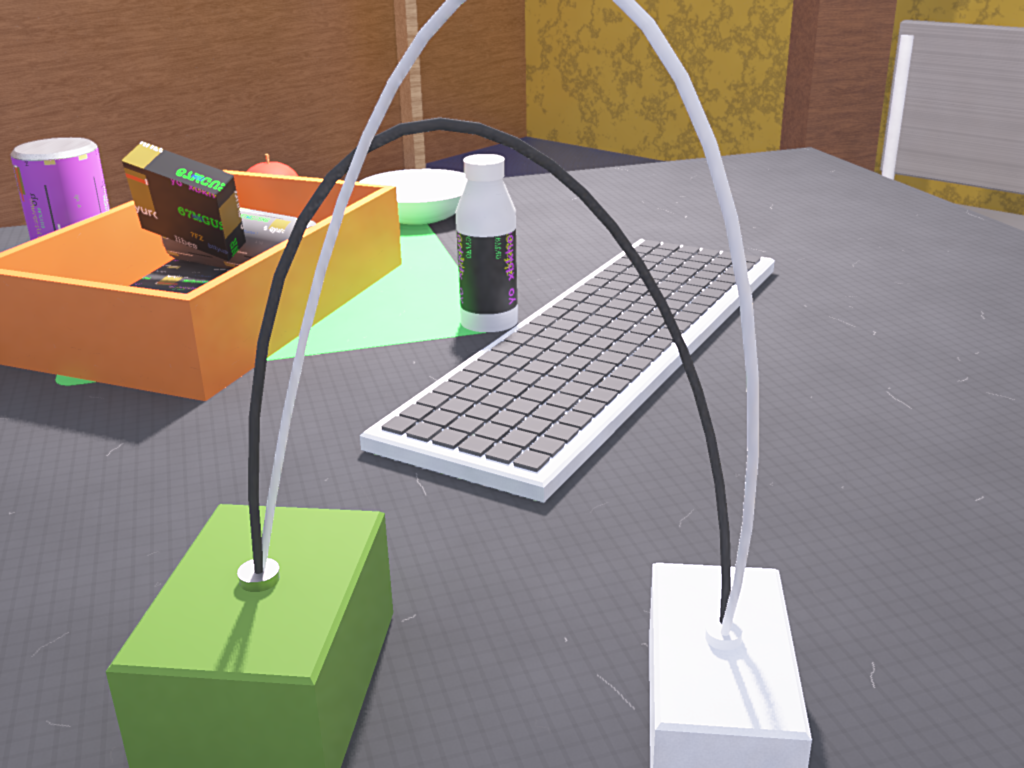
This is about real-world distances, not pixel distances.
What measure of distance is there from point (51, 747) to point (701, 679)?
0.883ft

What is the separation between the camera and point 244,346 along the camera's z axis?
75.1 cm

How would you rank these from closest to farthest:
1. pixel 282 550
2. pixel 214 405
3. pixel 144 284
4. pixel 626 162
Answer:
pixel 282 550 < pixel 214 405 < pixel 144 284 < pixel 626 162

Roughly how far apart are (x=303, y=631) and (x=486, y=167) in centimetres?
45.4

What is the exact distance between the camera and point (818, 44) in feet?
8.841

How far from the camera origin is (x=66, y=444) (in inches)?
26.21

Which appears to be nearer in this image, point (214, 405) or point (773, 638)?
point (773, 638)

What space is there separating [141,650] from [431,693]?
0.127m

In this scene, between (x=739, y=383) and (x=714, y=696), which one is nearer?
(x=714, y=696)

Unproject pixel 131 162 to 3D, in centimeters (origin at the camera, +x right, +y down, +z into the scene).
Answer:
(-29.4, -17.1, 79.8)

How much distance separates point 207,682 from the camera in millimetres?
380

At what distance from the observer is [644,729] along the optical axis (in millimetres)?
433

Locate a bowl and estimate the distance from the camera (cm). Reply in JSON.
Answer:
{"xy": [424, 190], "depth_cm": 114.4}

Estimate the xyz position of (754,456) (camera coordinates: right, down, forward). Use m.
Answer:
(0.074, 0.022, 0.314)

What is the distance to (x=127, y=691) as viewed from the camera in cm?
38.7

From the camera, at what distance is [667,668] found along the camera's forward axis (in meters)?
0.400

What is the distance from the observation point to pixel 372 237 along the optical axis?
0.907 metres

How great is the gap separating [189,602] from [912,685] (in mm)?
311

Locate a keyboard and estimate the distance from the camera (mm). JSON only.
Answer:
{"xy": [564, 374], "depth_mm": 706}
